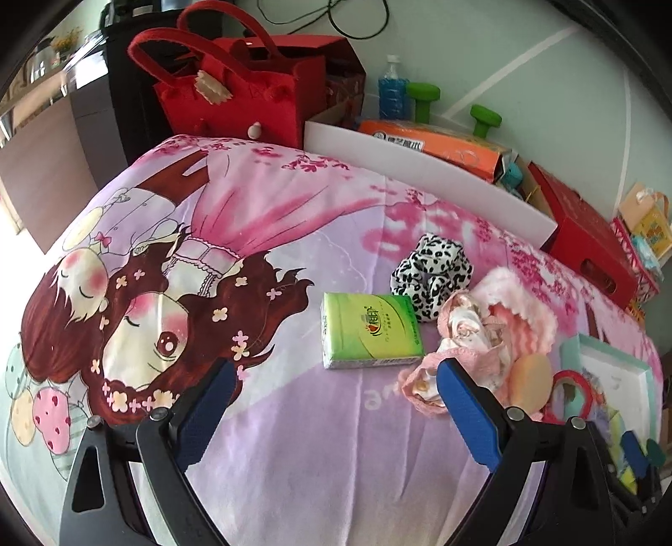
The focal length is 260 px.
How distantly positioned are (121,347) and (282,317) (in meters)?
0.13

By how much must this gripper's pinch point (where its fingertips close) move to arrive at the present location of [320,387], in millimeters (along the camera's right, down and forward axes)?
(-9, 28, 27)

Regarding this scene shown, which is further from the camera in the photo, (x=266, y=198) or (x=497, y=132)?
(x=497, y=132)

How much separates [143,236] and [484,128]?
0.64 m

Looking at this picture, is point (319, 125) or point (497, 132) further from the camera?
point (497, 132)

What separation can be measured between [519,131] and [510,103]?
0.244 feet

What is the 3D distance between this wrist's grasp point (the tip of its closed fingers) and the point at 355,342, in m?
0.03

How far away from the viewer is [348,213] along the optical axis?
0.26 metres

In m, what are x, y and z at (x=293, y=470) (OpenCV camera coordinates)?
(-0.024, 0.107, 0.125)

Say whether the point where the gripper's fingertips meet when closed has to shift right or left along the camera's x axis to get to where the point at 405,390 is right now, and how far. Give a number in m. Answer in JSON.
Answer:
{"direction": "right", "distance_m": 0.045}

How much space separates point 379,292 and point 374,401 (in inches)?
3.40

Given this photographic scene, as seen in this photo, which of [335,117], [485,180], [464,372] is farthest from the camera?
[335,117]

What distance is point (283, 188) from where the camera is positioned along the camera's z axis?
10.61 inches

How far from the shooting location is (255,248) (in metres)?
0.21

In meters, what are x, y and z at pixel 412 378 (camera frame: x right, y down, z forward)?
(0.047, 0.054, 0.144)

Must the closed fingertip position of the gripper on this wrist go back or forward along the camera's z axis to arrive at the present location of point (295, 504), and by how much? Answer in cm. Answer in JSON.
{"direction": "back", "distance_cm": 1.9}

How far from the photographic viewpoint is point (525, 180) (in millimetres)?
407

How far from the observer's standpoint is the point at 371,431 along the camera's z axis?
145mm

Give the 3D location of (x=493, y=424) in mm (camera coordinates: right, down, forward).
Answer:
(50, 43, 62)

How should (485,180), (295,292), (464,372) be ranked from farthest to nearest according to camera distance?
(485,180) → (295,292) → (464,372)

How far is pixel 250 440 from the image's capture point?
0.13 meters

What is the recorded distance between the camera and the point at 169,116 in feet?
1.10

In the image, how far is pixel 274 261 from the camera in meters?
0.21

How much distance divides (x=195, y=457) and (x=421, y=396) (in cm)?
13.4

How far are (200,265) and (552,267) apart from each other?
1.406ft

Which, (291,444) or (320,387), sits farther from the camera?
(320,387)

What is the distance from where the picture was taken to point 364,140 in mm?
313
